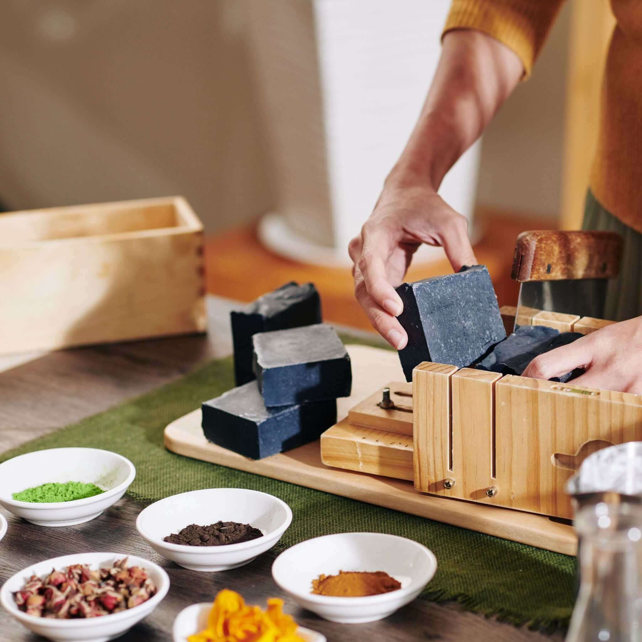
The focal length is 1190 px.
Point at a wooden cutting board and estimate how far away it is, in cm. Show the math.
Location: (364, 483)
Edge pixels: (171, 422), (572, 531)
Size in the image = √((572 − 171)² + (531 − 422)²) = 416 px
Physical size ≈ 28.9 cm
Distance = focal length × physical size ÷ size in the image = 1190 × 28.9 ÷ 416 = 82.7 cm
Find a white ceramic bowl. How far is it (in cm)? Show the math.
Location: (354, 558)
Edge pixels: (272, 575), (435, 570)
Size in the image = √((435 − 272)² + (575 − 570)²) = 163 px
Physical size ≈ 9.7 cm
Distance = focal length × physical size ÷ size in the image = 1190 × 9.7 ÷ 163 = 70.8 cm
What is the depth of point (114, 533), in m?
0.782
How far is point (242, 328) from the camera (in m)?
0.978
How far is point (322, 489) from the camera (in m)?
0.836
